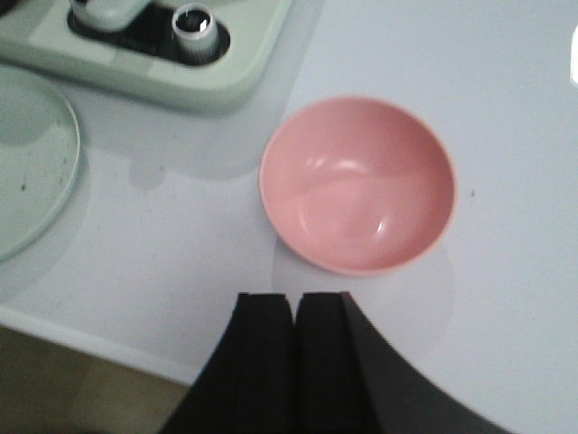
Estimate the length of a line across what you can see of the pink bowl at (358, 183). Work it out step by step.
Real size ≈ 13.8 cm
Edge pixels: (274, 226), (440, 143)
Size in the image = sqrt((440 - 274)^2 + (226 - 143)^2) = 186 px
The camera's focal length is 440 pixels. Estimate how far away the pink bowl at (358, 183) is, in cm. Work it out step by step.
Depth = focal length * real size / size in the image = 440 * 13.8 / 186 = 32.6 cm
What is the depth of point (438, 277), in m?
0.336
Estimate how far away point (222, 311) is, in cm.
32.4
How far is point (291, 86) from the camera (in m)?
0.413
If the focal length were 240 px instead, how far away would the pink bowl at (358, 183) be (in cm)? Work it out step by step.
Depth = focal length * real size / size in the image = 240 * 13.8 / 186 = 17.8 cm
